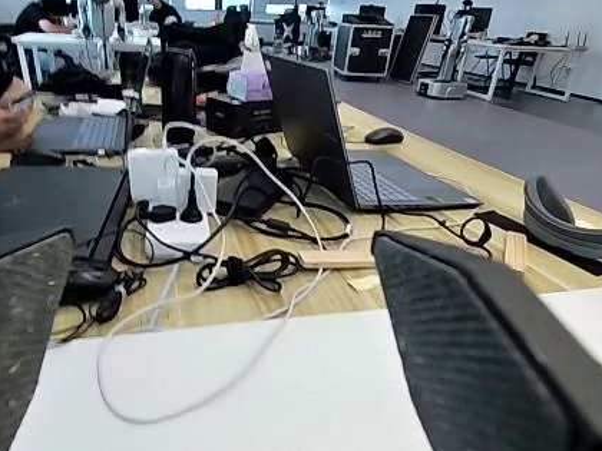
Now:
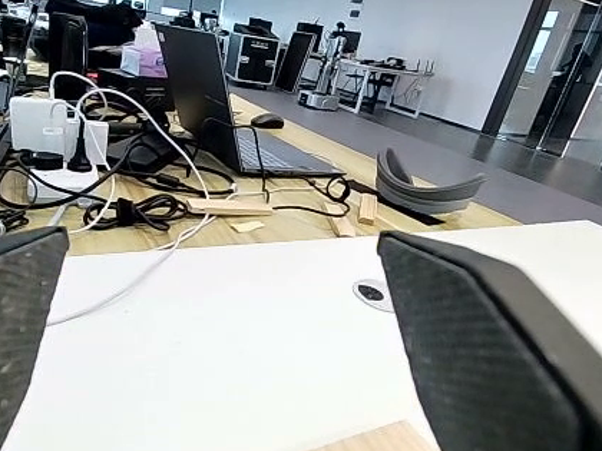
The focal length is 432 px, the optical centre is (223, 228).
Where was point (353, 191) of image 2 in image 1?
[494, 228]
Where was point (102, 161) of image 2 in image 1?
[212, 210]
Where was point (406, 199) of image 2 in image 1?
[567, 241]
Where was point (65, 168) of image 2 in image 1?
[178, 219]
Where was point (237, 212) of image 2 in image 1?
[353, 265]
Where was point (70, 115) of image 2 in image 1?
[182, 166]
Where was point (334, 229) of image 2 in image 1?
hidden
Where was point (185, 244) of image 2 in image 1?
[299, 308]
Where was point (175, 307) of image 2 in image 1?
[290, 399]
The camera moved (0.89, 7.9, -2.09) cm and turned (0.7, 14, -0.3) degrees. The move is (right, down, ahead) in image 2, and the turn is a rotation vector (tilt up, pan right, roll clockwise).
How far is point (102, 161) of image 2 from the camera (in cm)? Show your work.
Match in image 1: (212, 210)
Lens distortion: small
Without the rotation = (212, 210) rotated by (-0.7, -14, 0.3) degrees = (104, 214)
Shift in y = 214 - 161 = 53 px
Pixels from centre = 214 - 228 = -14 px
Depth = (focal length * move down - pixels from centre * move ahead) / shift = (432 * 7.9 - (-14) * (-2.09)) / 53 = (3412.8 - 29.26) / 53 = 3383.54 / 53 = 63.8 cm
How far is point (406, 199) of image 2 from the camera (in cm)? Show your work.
Match in image 1: (567, 241)
Lens distortion: small
Without the rotation = (567, 241) rotated by (-0.7, -14, 0.3) degrees = (420, 245)
Shift in y = 245 - 199 = 46 px
Pixels from centre = 245 - 228 = 17 px
Depth = (focal length * move down - pixels from centre * move ahead) / shift = (432 * 7.9 - 17 * (-2.09)) / 46 = (3412.8 - (-35.53)) / 46 = 3448.33 / 46 = 75.0 cm
